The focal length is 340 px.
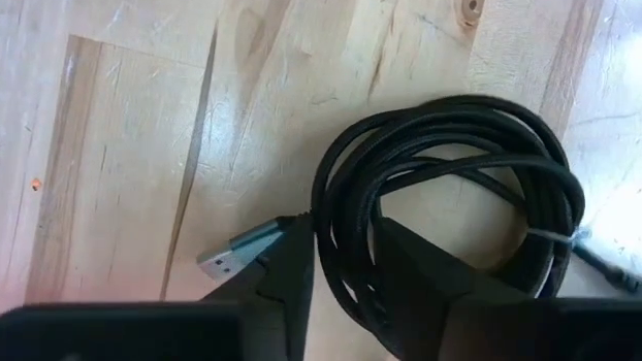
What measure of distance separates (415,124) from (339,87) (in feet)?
0.094

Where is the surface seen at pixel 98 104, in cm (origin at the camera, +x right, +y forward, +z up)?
(-7.3, 10.8, 2.5)

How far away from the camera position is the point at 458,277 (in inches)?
2.66

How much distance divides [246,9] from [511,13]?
0.093 meters

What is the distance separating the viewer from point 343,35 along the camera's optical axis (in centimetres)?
11.4

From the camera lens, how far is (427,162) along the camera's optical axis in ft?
0.381

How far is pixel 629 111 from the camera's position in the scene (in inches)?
5.05

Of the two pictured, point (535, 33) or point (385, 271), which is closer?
point (385, 271)

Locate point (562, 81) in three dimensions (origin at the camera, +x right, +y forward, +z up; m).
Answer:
(0.089, 0.124, 0.036)

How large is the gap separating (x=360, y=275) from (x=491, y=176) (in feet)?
0.199

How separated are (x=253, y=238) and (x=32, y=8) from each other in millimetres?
100

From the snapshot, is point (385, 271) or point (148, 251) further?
point (148, 251)

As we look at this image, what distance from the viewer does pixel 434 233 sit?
0.125 m

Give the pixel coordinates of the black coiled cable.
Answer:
[455,169]

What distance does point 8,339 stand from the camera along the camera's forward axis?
0.034 metres

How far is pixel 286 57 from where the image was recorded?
0.369 feet

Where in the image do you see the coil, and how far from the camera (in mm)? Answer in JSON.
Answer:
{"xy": [335, 199], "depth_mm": 113}

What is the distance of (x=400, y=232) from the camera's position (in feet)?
0.302
